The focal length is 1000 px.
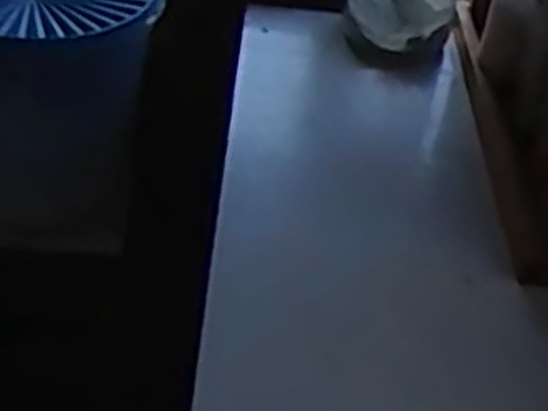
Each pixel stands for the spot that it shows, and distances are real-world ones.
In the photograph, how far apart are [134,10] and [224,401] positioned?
1.812ft

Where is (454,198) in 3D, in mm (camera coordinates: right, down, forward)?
(202, -9, 1115)

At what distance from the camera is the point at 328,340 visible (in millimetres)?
976

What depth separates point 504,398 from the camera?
3.041ft

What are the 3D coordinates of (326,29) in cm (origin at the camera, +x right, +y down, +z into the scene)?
(7.4, -24.6, 137.9)

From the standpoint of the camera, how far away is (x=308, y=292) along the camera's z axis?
1.034 m

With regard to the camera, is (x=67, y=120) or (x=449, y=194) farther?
(x=67, y=120)

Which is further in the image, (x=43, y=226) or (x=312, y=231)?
(x=43, y=226)

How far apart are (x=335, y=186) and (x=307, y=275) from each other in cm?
12.9

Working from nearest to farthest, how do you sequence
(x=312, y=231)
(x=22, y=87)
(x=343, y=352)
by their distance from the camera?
(x=343, y=352) → (x=312, y=231) → (x=22, y=87)

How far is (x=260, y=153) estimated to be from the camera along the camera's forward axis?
3.842 ft

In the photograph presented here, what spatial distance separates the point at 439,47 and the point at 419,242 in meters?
0.396

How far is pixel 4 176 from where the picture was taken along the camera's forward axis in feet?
4.232

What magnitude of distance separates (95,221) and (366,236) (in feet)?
1.359

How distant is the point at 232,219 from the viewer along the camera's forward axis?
111.6 centimetres

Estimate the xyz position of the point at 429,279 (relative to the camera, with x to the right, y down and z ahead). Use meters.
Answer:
(0.160, 0.075, 1.031)

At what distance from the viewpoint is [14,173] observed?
128.7cm

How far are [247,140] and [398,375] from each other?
37.2 centimetres

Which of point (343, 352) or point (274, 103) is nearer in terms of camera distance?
point (343, 352)

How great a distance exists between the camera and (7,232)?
131.1 cm

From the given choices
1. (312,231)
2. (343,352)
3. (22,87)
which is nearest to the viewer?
(343,352)

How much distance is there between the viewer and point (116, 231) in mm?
1329

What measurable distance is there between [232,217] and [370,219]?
0.153 meters
